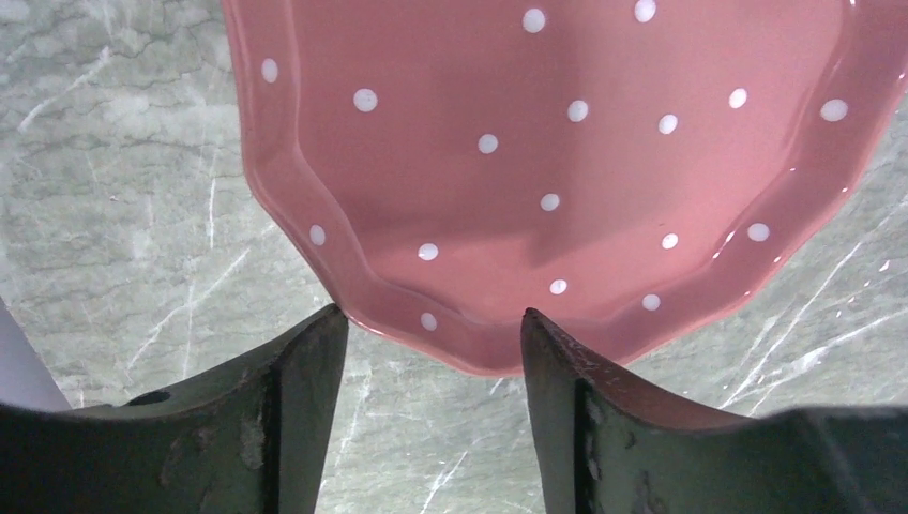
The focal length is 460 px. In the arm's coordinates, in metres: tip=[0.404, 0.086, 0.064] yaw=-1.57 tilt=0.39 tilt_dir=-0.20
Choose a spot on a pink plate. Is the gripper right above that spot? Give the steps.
Pink plate: pixel (578, 160)
Where the gripper would land: (431, 279)
Gap right in the image ~ 0.051 m
Gap up in the image ~ 0.041 m
Image right, in the arm's axes = (cos(yaw), sin(yaw)) = (cos(-1.57), sin(-1.57)) = (0.001, -1.000)
Image up, in the arm's axes = (-sin(yaw), cos(yaw)) = (1.000, 0.001)
Move = gap right * image right + gap up * image up = 0.051 * (0.001, -1.000) + 0.041 * (1.000, 0.001) = (0.041, -0.051) m
New position = tip + move = (0.404, 0.086) + (0.041, -0.051) = (0.445, 0.035) m
Distance to move = sqrt(0.041**2 + (-0.051)**2) = 0.065 m
Lined up (within 0.02 m)? 0.065 >= 0.02, so no
